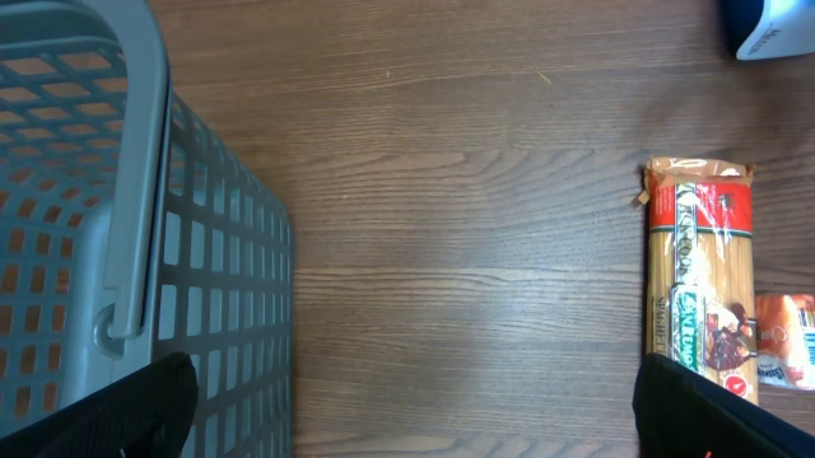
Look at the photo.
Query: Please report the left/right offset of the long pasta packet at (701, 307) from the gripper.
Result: Probably 0.255m right.
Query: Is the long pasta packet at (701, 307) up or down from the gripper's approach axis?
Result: Shift down.
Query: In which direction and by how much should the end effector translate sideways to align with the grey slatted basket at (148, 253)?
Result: Close to 0.101m left.
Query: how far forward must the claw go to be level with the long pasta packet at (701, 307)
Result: 0.222m ahead.
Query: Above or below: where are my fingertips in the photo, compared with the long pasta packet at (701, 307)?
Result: In the photo, the fingertips are below the long pasta packet at (701, 307).
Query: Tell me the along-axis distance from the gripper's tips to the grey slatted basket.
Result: Roughly 0.069m.
